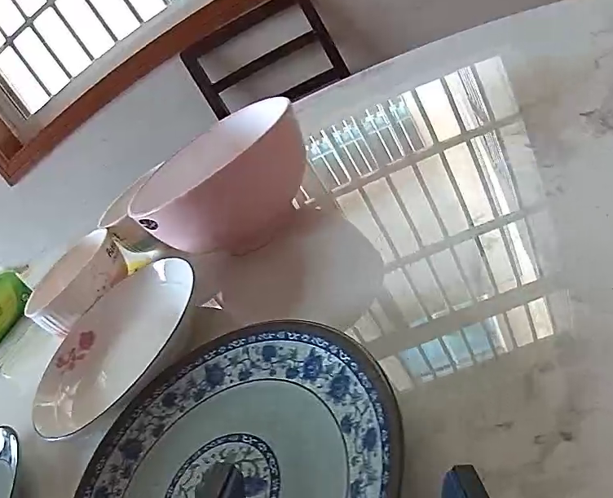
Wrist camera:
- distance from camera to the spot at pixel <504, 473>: 15.6 cm
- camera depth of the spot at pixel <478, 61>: 49.8 cm
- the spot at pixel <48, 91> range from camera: 147.7 cm
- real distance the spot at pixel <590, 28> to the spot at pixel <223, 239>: 44.4 cm
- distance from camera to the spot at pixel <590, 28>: 45.2 cm
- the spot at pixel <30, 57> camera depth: 141.1 cm
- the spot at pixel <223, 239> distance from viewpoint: 35.9 cm
